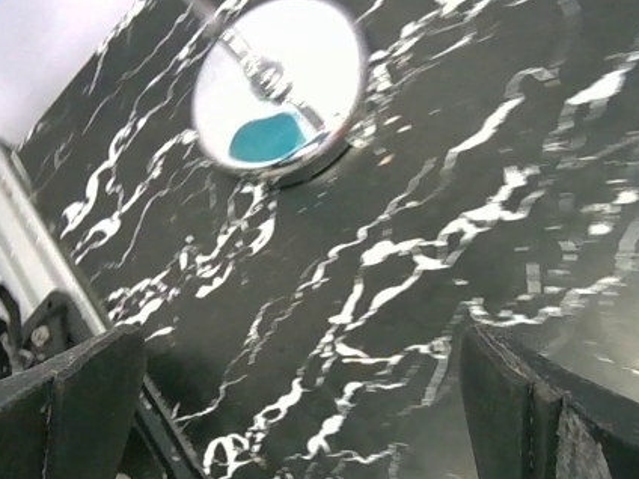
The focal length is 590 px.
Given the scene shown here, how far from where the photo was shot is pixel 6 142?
59.3cm

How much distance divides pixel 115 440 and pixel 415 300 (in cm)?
25.4

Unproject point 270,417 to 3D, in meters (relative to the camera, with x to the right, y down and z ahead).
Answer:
(-0.032, 0.116, 0.379)

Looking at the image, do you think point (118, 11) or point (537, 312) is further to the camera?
point (118, 11)

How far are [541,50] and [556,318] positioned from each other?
167mm

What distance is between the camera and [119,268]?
47.3 cm

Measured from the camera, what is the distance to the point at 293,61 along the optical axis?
424mm

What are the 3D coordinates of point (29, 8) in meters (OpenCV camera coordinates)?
(-0.257, -0.204, 0.537)

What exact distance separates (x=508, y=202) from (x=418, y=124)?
0.269 ft

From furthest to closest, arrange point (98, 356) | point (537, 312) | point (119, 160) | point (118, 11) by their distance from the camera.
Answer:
point (118, 11) → point (119, 160) → point (537, 312) → point (98, 356)

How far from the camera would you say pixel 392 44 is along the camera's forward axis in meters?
0.416

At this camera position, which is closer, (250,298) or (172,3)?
(250,298)

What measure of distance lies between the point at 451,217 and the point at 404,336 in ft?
0.256

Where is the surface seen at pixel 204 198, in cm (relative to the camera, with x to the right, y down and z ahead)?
(-8.7, -3.1, 45.4)

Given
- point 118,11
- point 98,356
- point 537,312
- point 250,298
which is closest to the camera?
point 98,356

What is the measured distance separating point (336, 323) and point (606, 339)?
0.516 feet

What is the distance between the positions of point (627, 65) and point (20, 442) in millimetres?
362

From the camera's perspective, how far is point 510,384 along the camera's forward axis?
11.0cm

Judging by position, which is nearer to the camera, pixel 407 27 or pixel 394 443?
pixel 394 443

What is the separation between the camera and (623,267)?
31.2 centimetres

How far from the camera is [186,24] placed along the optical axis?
51.5cm

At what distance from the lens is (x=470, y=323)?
1.113ft

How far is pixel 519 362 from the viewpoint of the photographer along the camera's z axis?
112mm
